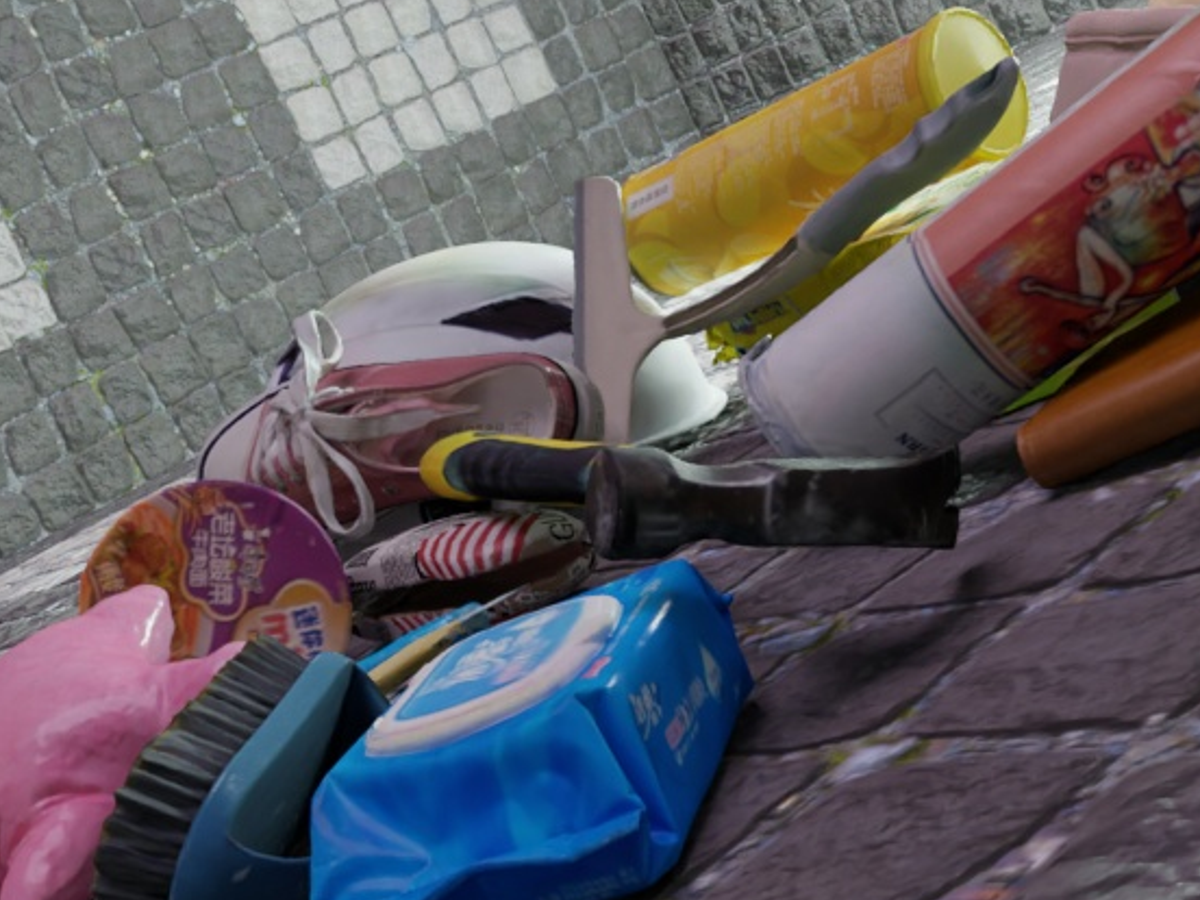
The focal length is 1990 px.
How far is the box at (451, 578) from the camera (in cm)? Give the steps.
Edge pixels: (350, 598), (586, 530)
Real span parallel to the image plane ≈ 10.3 cm
Span in the image = √((586 − 350)² + (598 − 530)²) = 246 px
Depth = focal length × real span / span in the image = 1990 × 10.3 / 246 = 83.3 cm
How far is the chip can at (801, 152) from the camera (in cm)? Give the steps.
Edge pixels: (626, 222), (1012, 55)
Real span parallel to the image plane ≈ 20.4 cm
Span in the image = √((1012 − 626)² + (222 − 55)²) = 421 px
Depth = focal length × real span / span in the image = 1990 × 20.4 / 421 = 96.4 cm
